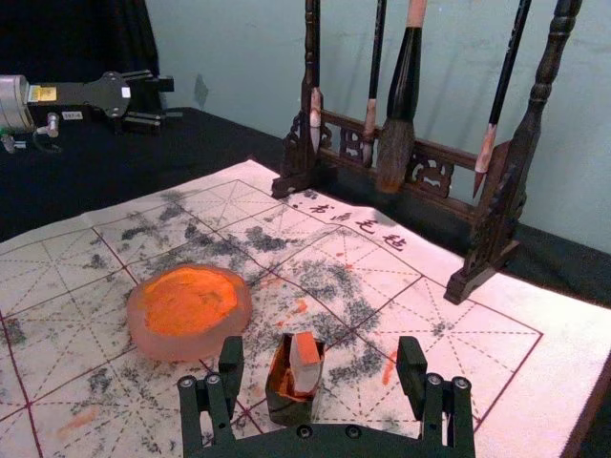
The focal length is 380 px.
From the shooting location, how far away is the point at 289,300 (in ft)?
1.017

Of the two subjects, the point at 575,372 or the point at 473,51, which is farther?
the point at 473,51

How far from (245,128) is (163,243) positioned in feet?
1.356

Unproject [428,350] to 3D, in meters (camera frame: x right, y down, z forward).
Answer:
(0.089, 0.087, 0.266)

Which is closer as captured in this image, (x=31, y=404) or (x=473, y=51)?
(x=31, y=404)

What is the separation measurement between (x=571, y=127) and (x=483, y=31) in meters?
0.133

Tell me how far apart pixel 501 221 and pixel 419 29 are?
0.166m

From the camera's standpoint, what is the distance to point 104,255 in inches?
14.70

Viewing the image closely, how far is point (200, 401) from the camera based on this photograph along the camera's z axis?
136 mm

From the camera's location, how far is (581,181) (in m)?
0.363

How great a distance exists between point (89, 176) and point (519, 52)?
0.559 meters

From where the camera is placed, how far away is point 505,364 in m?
0.255

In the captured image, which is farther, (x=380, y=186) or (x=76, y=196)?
(x=76, y=196)

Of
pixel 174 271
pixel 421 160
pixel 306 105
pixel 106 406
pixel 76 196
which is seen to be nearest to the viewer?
pixel 106 406

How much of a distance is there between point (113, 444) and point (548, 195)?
0.435 m

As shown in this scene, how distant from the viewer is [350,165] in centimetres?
42.0

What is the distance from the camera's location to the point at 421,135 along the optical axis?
475 mm

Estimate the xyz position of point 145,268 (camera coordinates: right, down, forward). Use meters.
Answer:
(-0.149, 0.037, 0.355)

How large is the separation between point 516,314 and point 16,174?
2.158 feet

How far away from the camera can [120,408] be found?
23.2cm

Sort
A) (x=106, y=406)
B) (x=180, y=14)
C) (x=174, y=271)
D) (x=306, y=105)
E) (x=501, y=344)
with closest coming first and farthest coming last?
(x=106, y=406), (x=501, y=344), (x=174, y=271), (x=306, y=105), (x=180, y=14)

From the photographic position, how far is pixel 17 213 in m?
0.447

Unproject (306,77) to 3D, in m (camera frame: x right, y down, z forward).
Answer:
(0.004, -0.173, 0.427)
